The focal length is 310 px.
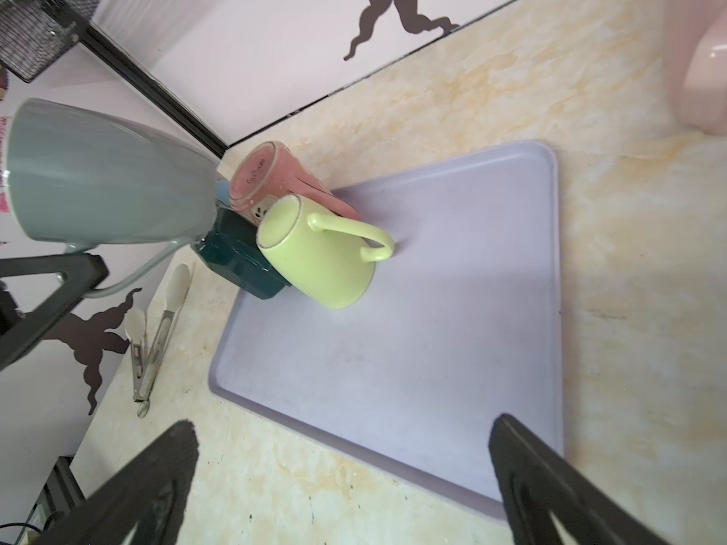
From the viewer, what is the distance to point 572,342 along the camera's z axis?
8.39 inches

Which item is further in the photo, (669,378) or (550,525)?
(669,378)

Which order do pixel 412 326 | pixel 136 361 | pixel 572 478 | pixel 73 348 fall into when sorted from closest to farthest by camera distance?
pixel 572 478
pixel 412 326
pixel 136 361
pixel 73 348

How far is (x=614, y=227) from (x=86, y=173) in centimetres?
34.7

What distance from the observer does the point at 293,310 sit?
371mm

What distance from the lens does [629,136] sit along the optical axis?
249 mm

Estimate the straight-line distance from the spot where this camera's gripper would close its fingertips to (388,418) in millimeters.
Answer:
171

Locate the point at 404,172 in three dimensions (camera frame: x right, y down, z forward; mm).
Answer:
(45, -108, 352)

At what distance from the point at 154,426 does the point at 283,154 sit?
41.6cm

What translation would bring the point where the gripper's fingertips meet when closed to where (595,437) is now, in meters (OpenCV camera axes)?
(0.139, 0.041, 0.092)

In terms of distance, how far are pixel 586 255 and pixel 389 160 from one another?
24.7cm

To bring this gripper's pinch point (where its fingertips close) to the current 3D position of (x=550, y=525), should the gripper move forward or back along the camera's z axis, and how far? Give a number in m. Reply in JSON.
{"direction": "back", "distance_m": 0.018}

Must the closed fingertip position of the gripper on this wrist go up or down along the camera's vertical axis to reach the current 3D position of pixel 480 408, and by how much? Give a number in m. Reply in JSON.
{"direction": "down", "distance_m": 0.041}

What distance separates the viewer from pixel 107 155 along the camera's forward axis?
17.2 cm

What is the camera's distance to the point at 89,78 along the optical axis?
2.053 ft

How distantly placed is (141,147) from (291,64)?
0.504 meters

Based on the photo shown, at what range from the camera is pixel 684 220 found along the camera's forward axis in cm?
21.0

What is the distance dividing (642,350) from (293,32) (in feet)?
2.074

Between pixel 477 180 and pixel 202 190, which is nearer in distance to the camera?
pixel 202 190

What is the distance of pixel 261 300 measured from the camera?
0.416 m

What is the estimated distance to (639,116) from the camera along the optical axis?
0.826ft

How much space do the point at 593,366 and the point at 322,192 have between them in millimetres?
258

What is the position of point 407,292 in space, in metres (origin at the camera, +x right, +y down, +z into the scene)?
(0.040, 0.017, 0.293)

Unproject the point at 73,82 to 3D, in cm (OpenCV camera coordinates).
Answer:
(-62.6, -38.2, 60.3)

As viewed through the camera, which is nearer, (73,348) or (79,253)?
(79,253)

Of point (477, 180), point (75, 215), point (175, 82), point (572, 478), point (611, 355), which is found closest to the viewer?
point (572, 478)

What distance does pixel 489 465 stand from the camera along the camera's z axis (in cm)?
20.7
